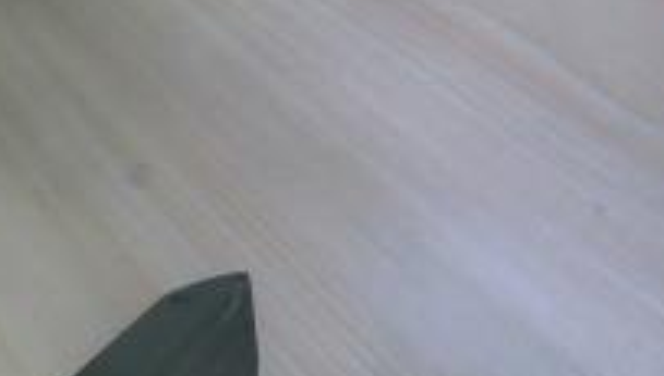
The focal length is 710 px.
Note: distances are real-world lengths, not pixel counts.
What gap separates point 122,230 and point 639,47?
0.388ft

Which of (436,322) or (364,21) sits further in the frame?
(364,21)

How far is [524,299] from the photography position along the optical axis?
12.8 cm

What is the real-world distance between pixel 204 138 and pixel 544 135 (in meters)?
0.076

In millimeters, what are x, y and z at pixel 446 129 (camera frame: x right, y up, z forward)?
(25, 12, 152)

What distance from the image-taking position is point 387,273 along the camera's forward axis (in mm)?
139

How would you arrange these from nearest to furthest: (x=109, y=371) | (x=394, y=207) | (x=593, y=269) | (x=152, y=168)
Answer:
(x=109, y=371) < (x=593, y=269) < (x=394, y=207) < (x=152, y=168)

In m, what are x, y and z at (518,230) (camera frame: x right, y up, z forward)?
(0.036, -0.008, 0.135)

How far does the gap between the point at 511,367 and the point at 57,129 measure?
0.406 ft

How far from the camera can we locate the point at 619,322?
4.71 inches

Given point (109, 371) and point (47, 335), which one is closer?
point (109, 371)

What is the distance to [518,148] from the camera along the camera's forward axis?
14.4 centimetres

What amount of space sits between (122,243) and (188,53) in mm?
51

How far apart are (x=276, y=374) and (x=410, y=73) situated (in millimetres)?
72

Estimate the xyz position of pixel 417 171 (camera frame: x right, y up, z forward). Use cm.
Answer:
(1.8, 0.3, 14.9)

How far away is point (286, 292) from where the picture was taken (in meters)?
0.144

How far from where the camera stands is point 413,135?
153mm

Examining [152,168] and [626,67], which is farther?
[152,168]

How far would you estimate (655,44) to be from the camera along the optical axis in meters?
0.146

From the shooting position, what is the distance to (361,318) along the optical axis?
13.6cm

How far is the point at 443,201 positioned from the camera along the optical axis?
14.3cm

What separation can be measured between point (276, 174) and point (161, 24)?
59 millimetres

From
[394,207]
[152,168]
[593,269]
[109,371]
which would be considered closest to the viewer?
[109,371]
